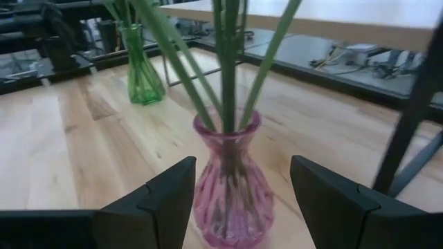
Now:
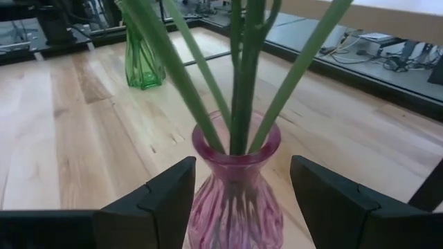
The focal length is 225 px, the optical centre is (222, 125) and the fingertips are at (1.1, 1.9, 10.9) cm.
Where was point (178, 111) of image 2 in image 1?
[178, 121]
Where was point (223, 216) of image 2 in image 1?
[223, 188]
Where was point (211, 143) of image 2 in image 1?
[208, 126]
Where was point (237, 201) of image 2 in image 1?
[232, 179]
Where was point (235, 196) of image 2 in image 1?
[231, 173]
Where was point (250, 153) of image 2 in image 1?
[239, 131]
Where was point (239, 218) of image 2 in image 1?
[236, 193]
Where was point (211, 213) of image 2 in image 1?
[211, 190]
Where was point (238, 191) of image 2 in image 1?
[232, 166]
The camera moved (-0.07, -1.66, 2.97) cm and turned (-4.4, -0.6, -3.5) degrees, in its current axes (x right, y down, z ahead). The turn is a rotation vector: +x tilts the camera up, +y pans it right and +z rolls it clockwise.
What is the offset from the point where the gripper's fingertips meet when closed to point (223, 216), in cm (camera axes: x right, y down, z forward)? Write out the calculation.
Match in image 1: (223, 188)
Lens distortion: small
Corrected for the turn = (223, 188) rotated by (4.4, 0.6, 3.5) degrees = (222, 170)
Shift in y = 170 − 216 = -46 px
Pixels from centre = 170 − 125 = 45 px
Depth = (focal length × move down − pixels from centre × move ahead) / shift = (225 × (-1.66) − 45 × 2.97) / (-46) = (-373.5 − 133.65) / (-46) = -507.15 / (-46) = 11.0 cm
Right of the camera = (x − centre x) × depth / focal length = (223 − 222) × 11.0 / 225 = 0.0 cm
Down from the camera = (y − centre y) × depth / focal length = (216 − 125) × 11.0 / 225 = 4.4 cm
From the fingertips = (right, down, depth) − fingertips = (0.0, 4.4, 11.0) − (1.1, 1.9, 10.9) = (-1.1, 2.5, 0.1) cm
Is that point where the fingertips would close? no
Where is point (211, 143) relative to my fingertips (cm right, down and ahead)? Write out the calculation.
Match in image 1: (208, 126)
Lens distortion: small
Corrected for the turn = (208, 126) rotated by (4.4, 0.6, 3.5) degrees = (211, 108)
Shift in y = 108 − 143 = -35 px
Pixels from centre = 108 − 125 = -17 px
Depth = (focal length × move down − pixels from centre × move ahead) / shift = (225 × (-1.66) − (-17) × 2.97) / (-35) = (-373.5 − (-50.49)) / (-35) = -323.01 / (-35) = 9.2 cm
Right of the camera = (x − centre x) × depth / focal length = (211 − 222) × 9.2 / 225 = -0.4 cm
Down from the camera = (y − centre y) × depth / focal length = (143 − 125) × 9.2 / 225 = 0.7 cm
From the fingertips = (right, down, depth) − fingertips = (-0.4, 0.7, 9.2) − (1.1, 1.9, 10.9) = (-1.5, -1.2, -1.7) cm
Is that point where the fingertips would close? maybe
